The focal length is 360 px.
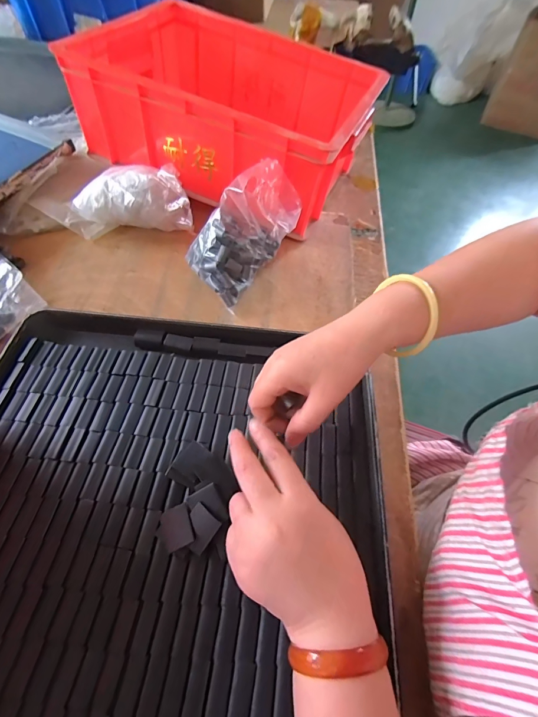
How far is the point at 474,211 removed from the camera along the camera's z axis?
192.4 cm

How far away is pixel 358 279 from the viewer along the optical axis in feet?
1.706

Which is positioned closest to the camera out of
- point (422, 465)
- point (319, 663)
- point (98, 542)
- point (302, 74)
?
point (319, 663)

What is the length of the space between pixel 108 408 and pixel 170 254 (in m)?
0.254

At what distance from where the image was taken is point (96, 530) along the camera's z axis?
0.295 metres

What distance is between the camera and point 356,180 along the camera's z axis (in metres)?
0.662

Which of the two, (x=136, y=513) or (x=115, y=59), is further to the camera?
(x=115, y=59)

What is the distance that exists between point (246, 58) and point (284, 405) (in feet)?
2.055

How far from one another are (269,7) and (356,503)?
1.542m

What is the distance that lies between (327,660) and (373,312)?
0.756 feet

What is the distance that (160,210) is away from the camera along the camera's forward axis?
1.572 ft

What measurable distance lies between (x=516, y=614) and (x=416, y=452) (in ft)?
0.926

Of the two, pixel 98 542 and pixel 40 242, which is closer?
pixel 98 542

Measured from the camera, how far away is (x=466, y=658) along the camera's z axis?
21.4cm

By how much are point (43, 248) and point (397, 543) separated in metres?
0.571

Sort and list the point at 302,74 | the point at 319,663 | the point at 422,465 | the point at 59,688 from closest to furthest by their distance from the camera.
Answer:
the point at 319,663
the point at 59,688
the point at 422,465
the point at 302,74

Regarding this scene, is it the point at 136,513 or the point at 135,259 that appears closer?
the point at 136,513

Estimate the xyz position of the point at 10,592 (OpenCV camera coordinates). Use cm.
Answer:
(-19.6, 17.8, 27.1)

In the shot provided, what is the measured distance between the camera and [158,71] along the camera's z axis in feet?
2.034

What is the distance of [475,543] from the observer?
8.73 inches

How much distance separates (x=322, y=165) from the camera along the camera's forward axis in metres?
0.441

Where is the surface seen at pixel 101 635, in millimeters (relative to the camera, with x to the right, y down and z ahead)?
(-120, 200, 257)

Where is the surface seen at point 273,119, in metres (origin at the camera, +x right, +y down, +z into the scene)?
(0.008, -0.451, 0.672)
